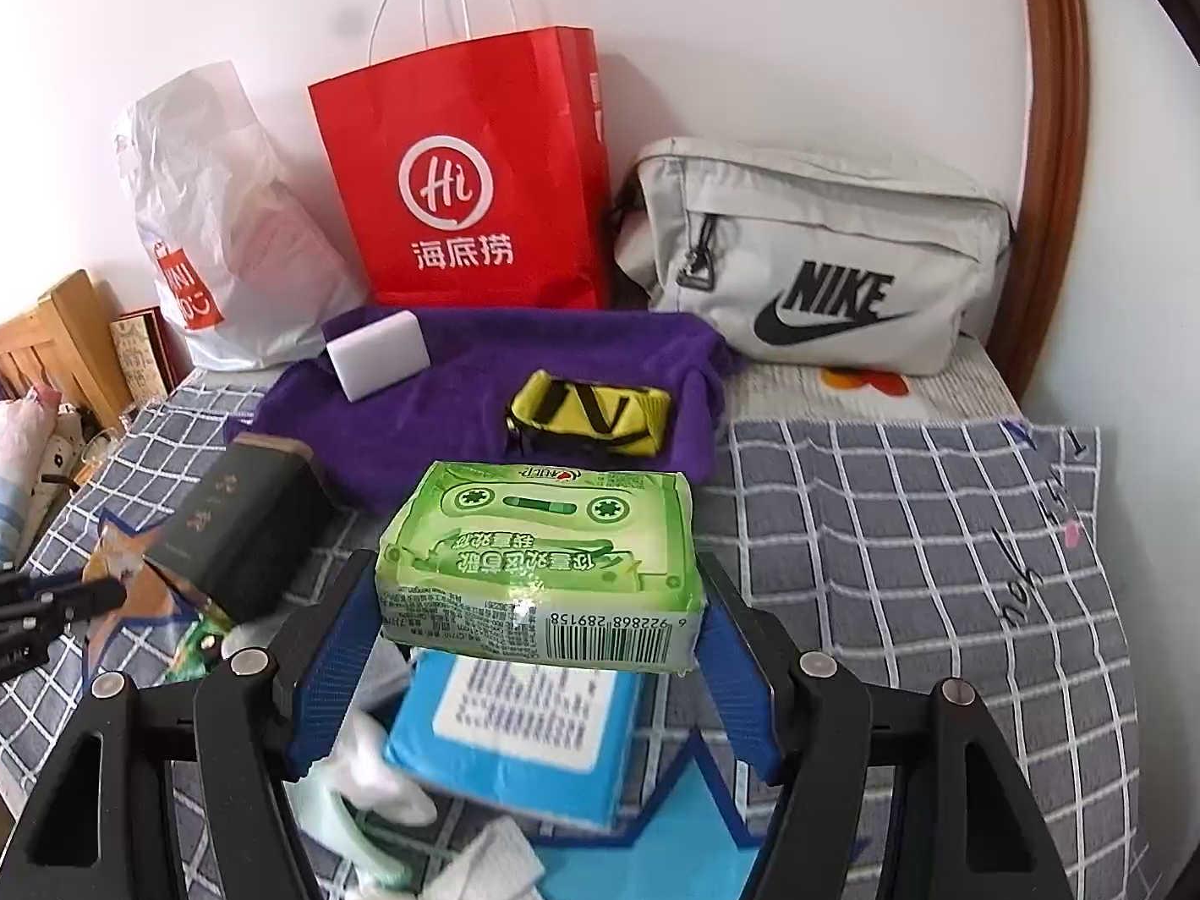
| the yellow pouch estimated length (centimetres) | 10.4 |
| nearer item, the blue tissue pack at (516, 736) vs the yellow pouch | blue tissue pack |
